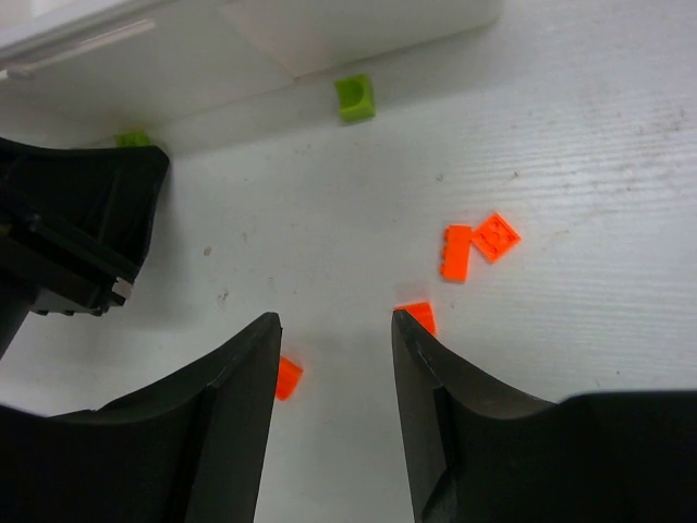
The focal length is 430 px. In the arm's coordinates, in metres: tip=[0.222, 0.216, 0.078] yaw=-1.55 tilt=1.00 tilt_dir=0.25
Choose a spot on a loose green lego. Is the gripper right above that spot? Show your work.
Loose green lego: at (356, 97)
Going straight down, the gripper lands at: (381, 315)
Gap right in the picture ≈ -0.006 m
Gap up in the picture ≈ 0.101 m
Picture right, in the arm's axes = (cos(yaw), sin(yaw)) = (cos(-1.55), sin(-1.55)) = (0.021, -1.000)
Picture up, in the arm's axes = (-sin(yaw), cos(yaw)) = (1.000, 0.021)
Move = gap right × picture right + gap up × picture up = -0.006 × (0.021, -1.000) + 0.101 × (1.000, 0.021) = (0.101, 0.008) m
Goal = tip + move = (0.222, 0.216) + (0.101, 0.008) = (0.323, 0.224) m
Length of the move = √(0.101² + 0.008²) = 0.101 m
Lined up (within 0.02 m)? 0.101 ≥ 0.02, so no
